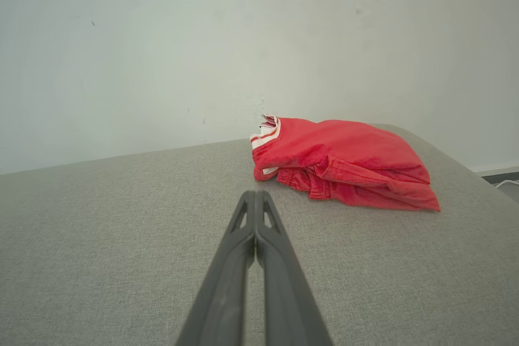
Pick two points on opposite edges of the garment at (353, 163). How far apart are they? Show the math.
Actual size ≈ 19.8 cm
Edges: (252, 155), (427, 170)
Apparent size = √((427 − 252)² + (170 − 155)²) = 176 px
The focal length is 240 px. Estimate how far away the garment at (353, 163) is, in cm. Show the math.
Distance = focal length × actual size / apparent size = 240 × 19.8 / 176 = 27.0 cm
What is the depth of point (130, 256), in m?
0.233
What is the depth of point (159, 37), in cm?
48.8
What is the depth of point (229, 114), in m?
0.586
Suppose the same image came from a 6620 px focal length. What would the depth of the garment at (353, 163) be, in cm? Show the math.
Distance = focal length × actual size / apparent size = 6620 × 19.8 / 176 = 744.8 cm
